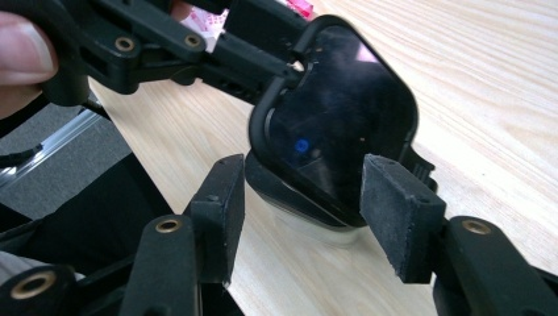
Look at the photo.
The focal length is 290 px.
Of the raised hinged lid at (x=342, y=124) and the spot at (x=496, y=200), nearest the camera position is the raised hinged lid at (x=342, y=124).
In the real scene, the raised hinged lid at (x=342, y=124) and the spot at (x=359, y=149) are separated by 1.6 centimeters, point to point.
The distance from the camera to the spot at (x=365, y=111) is 14.4 centimeters.
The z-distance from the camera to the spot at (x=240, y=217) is 8.9 centimeters.
